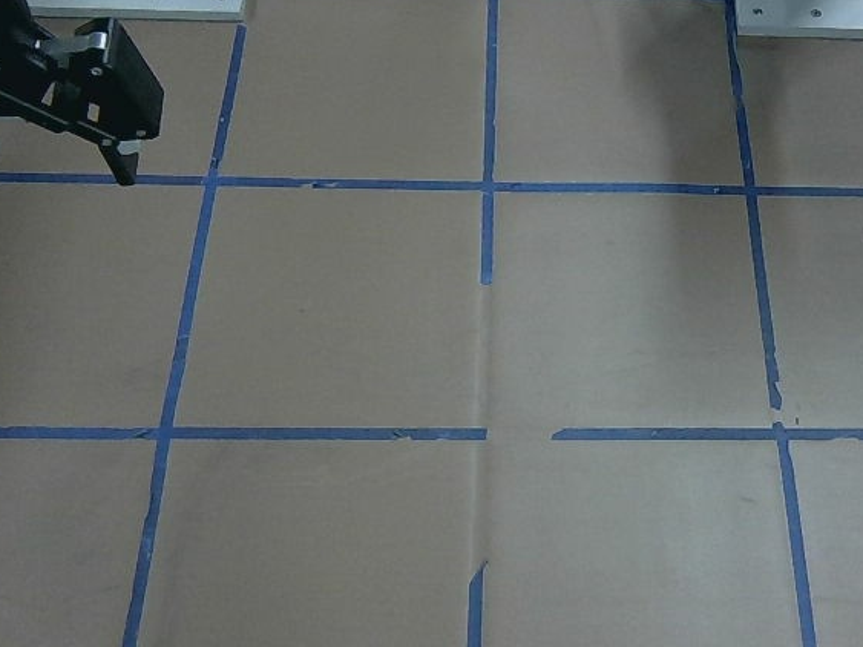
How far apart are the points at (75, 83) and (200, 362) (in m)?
0.418
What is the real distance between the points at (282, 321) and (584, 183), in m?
0.295
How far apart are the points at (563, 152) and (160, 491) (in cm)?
45.1
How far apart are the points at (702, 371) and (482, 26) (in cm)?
41.9
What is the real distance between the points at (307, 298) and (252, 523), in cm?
19.6
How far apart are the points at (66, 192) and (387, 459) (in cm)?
38.8
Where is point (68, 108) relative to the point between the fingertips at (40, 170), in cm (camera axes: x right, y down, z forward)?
4.3, -2.4, -6.1
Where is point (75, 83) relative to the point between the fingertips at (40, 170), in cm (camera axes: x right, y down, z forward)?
5.1, -3.3, -7.0
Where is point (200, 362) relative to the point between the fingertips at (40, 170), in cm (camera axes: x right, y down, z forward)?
-2.3, 12.6, 31.0
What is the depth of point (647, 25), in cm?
107.8
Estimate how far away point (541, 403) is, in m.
0.870
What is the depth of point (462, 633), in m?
0.774
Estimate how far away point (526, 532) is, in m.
0.818
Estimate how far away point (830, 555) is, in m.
0.814
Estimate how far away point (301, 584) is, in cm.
79.2
